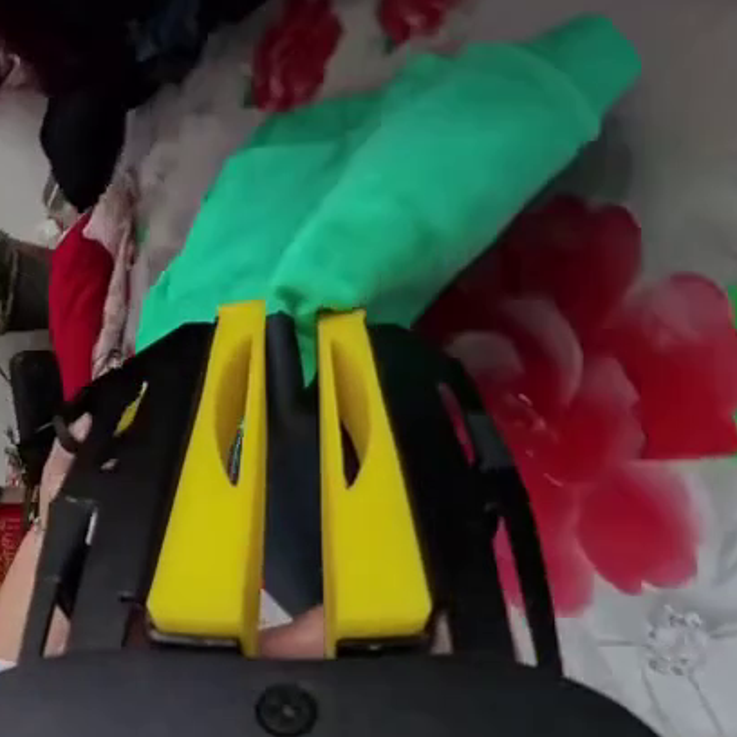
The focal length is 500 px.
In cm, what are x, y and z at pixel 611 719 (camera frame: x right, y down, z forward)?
(3.1, 4.2, 5.0)

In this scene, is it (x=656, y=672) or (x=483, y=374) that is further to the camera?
(x=483, y=374)

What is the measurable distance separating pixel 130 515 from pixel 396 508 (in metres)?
0.040

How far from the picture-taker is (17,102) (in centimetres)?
115.1

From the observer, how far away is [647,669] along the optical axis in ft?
0.651

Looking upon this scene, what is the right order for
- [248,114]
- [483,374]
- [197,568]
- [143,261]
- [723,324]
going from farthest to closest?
[143,261] → [248,114] → [483,374] → [723,324] → [197,568]

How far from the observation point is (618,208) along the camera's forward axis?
0.220 metres

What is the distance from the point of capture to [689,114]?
191 mm

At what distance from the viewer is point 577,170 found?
23.2 centimetres

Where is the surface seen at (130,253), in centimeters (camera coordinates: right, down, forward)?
(-38.7, -18.6, 75.3)

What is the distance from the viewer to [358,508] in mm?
76

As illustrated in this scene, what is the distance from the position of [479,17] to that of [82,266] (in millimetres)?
751

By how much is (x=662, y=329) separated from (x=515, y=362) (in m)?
0.078

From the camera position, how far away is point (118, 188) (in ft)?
2.513

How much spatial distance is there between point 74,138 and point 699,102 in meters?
1.068

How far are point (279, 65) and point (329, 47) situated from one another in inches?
3.33

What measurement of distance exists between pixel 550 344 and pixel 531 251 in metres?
0.048

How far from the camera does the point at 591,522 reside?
229mm

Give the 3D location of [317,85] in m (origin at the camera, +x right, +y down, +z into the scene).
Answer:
(-0.038, -0.244, 0.395)

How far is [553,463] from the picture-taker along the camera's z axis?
0.807ft

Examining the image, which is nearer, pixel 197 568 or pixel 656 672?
pixel 197 568

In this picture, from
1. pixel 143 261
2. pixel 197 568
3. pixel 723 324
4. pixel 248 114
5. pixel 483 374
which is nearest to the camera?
pixel 197 568
